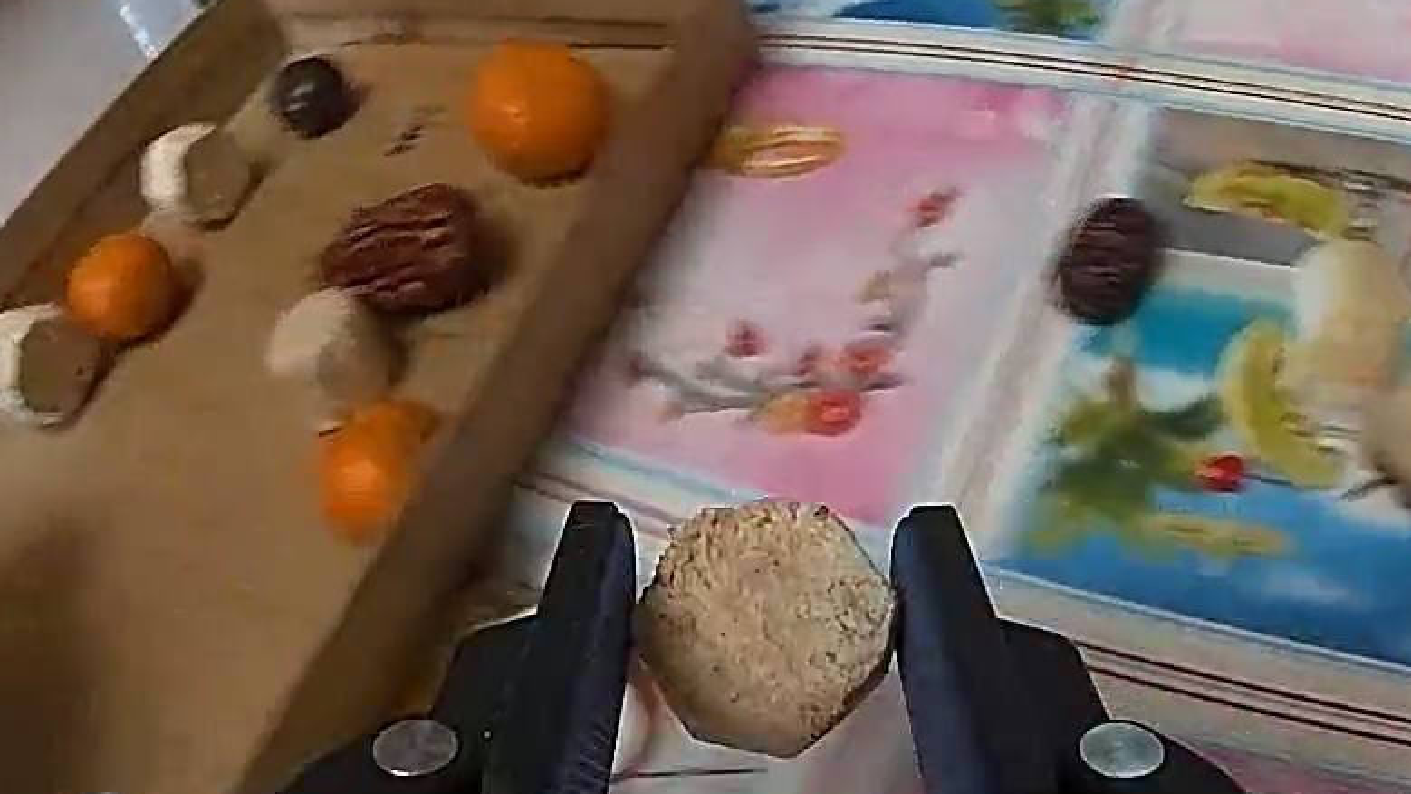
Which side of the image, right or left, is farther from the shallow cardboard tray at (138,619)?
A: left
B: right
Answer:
B
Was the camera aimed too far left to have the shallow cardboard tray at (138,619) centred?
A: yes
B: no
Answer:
B
